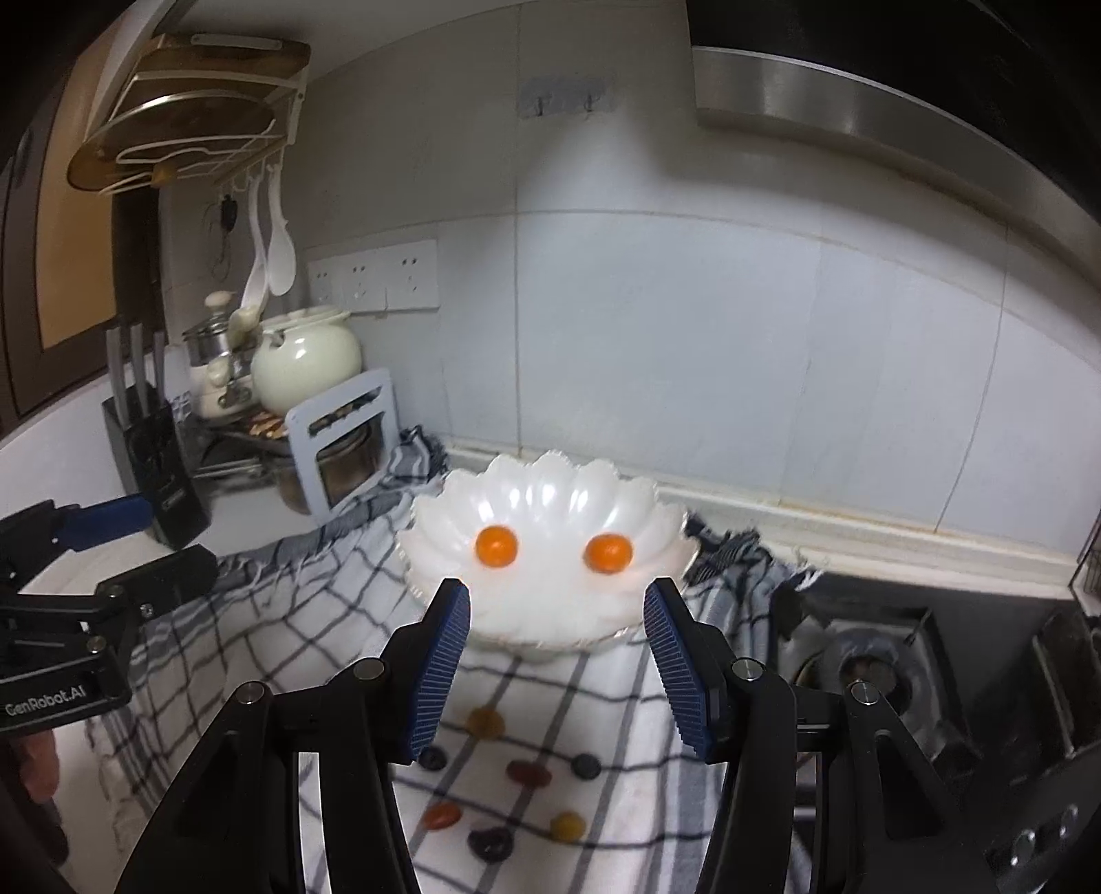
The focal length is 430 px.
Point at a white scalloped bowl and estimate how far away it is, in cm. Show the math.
Position in the image: (544, 603)
Opposite edges: (407, 567), (687, 537)
Apparent span = sqrt((687 - 407)^2 + (567 - 537)^2) = 282 px
True span: about 26.8 cm
Depth = focal length * true span / apparent span = 430 * 26.8 / 282 = 40.9 cm
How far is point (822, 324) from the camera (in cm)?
35.9
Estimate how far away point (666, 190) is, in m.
0.351
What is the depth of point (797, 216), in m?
0.317
